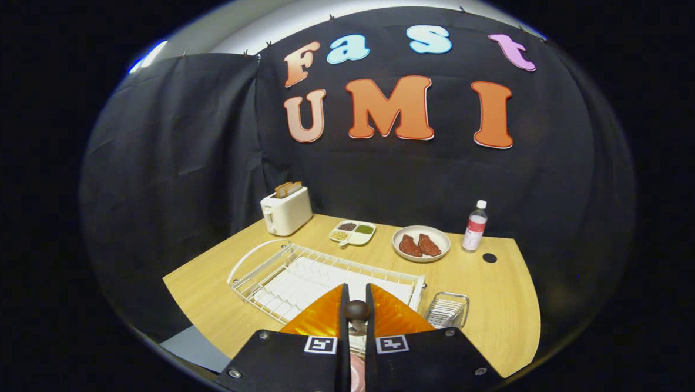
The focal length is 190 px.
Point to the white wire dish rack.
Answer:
(279, 275)

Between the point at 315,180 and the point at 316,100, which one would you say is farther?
the point at 315,180

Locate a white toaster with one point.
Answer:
(285,211)

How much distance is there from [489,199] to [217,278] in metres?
0.988

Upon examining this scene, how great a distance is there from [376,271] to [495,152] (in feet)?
1.978

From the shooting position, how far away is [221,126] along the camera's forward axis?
852 millimetres

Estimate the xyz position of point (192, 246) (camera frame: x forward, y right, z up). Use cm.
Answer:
(78.5, -87.8, -30.3)

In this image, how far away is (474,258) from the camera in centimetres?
47.7

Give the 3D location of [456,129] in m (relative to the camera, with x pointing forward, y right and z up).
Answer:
(0.564, 0.378, 0.277)

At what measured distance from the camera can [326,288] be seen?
419 millimetres

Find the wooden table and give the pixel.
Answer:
[503, 316]

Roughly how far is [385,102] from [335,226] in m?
0.601

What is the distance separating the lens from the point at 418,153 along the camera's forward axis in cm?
67.1

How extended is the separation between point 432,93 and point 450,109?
0.094 meters

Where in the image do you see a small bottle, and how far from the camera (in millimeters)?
(474, 226), 482 millimeters

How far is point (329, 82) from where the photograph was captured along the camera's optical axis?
2.405 feet

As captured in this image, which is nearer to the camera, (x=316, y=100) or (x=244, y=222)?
(x=316, y=100)

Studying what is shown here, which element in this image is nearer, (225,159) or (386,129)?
(386,129)

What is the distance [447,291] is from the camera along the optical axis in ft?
1.215

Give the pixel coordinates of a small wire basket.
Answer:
(447,309)

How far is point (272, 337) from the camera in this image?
59 millimetres

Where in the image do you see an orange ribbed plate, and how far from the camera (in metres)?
(318, 319), 0.085 metres

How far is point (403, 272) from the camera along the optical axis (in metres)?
0.475
